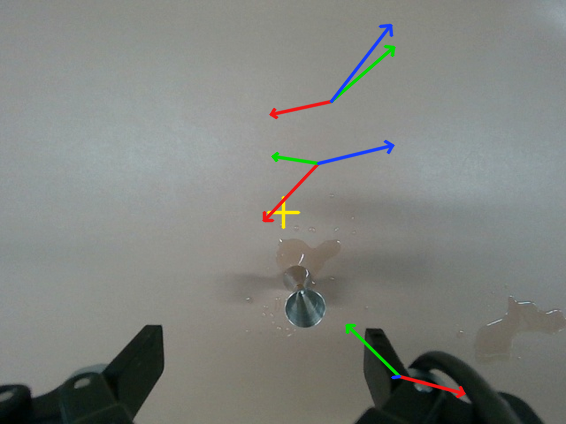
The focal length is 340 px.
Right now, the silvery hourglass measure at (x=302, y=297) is 24.9 cm from the gripper tips.
